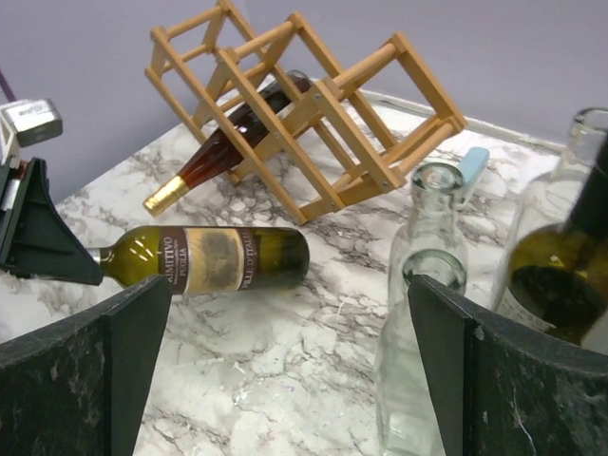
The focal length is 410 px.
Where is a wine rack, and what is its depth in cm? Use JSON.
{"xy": [377, 170], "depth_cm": 39.2}
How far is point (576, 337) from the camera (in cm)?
24.7
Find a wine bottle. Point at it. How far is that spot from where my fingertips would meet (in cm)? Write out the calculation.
Where the fingertips would meet: pixel (291, 283), depth ≈ 14.9 cm
Wine bottle: pixel (212, 258), depth ≈ 41.7 cm
Ahead = object depth - fingertip depth = 41.7 - 14.9 = 26.8 cm
Right of the fingertips ≈ -8.9 cm
Down from the fingertips ≈ 1.0 cm
Total distance = √(ahead² + right² + down²) = √(26.8² + (-8.9)² + 1.0²) = 28.3 cm
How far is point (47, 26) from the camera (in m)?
0.636
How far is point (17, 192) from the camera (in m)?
0.346
